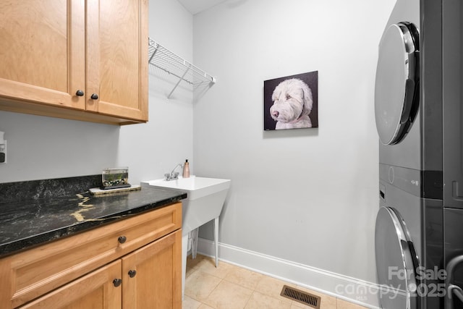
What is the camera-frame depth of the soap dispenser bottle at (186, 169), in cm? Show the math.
Opposite edges: (187, 159), (185, 178)
Actual span across the view ≈ 20.6 cm
Span in pixels = sqrt((187 - 185)^2 + (178 - 159)^2) = 19 px
Focal length ≈ 190 px
Distance from the camera = focal length * actual span / span in pixels = 190 * 20.6 / 19 = 206.0 cm
